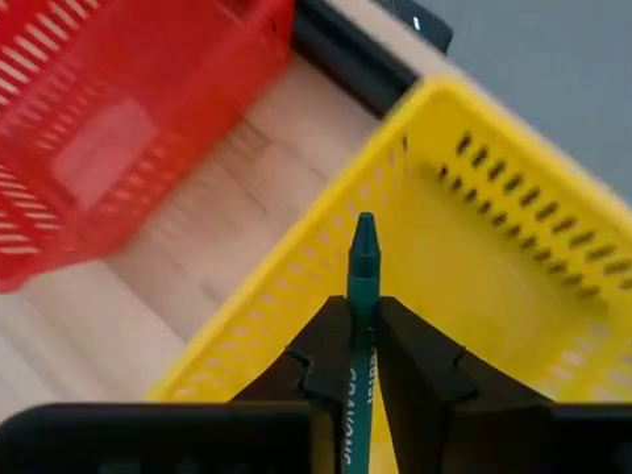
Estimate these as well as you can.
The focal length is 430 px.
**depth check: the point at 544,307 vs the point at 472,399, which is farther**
For the point at 544,307 versus the point at 472,399, the deeper object is the point at 544,307.

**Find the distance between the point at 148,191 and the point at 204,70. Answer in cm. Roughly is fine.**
The actual distance between the point at 148,191 and the point at 204,70 is close to 6 centimetres.

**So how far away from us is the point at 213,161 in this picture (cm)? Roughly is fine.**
The point at 213,161 sits 20 centimetres from the camera.

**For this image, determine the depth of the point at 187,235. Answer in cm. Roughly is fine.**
The point at 187,235 sits 20 centimetres from the camera.

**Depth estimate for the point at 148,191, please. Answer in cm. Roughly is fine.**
The point at 148,191 appears at a camera distance of 18 centimetres.

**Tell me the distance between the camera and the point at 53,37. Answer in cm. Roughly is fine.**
The scene depth at the point at 53,37 is 21 centimetres.

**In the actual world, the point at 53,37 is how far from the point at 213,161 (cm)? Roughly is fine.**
Taking depth into account, the point at 53,37 and the point at 213,161 are 10 centimetres apart.

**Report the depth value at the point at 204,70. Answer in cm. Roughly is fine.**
The camera sees the point at 204,70 at a depth of 15 centimetres.

